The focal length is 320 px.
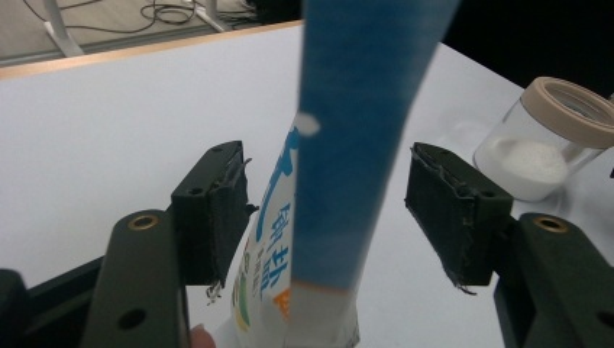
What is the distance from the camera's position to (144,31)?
165.9 cm

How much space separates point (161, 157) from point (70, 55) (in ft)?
4.818

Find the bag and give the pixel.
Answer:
(348, 167)

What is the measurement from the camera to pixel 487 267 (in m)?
0.080

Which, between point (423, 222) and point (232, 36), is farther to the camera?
point (232, 36)

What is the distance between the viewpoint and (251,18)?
2.018 meters

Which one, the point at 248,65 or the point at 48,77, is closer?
the point at 48,77

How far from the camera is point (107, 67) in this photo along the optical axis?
1.006ft

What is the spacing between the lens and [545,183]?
11.32 inches

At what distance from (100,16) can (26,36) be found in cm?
38.5

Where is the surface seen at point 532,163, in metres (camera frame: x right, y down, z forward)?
(0.202, -0.010, 0.280)

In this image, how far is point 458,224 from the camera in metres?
0.082

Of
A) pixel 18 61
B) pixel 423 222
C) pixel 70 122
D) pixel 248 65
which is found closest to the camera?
pixel 423 222

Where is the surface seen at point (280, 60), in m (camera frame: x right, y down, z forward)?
(-0.033, -0.143, 0.393)

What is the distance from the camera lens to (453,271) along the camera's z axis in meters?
0.084

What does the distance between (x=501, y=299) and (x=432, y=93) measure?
0.392 metres

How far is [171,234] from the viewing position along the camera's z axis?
7.0cm

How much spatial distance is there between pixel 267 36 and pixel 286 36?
0.029 metres
